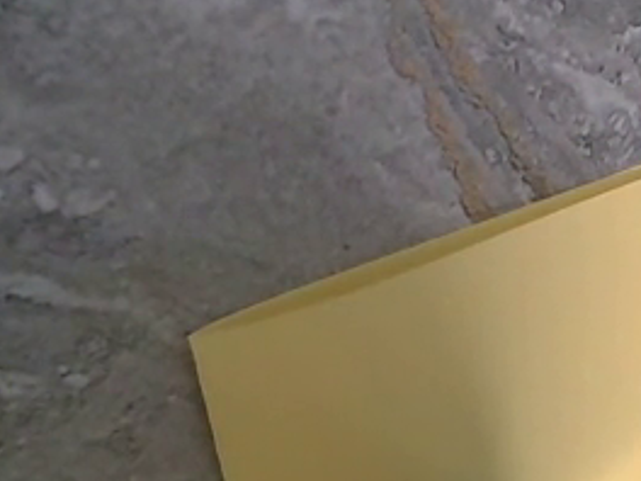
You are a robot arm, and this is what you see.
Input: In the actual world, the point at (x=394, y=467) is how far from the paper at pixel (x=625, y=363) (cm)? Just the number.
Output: 3
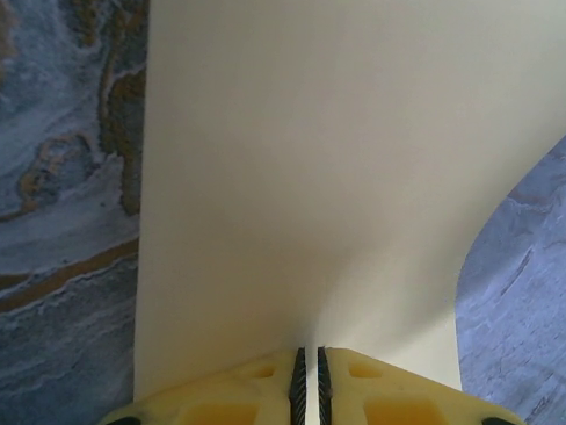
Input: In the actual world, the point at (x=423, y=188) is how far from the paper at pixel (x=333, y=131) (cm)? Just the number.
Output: 4
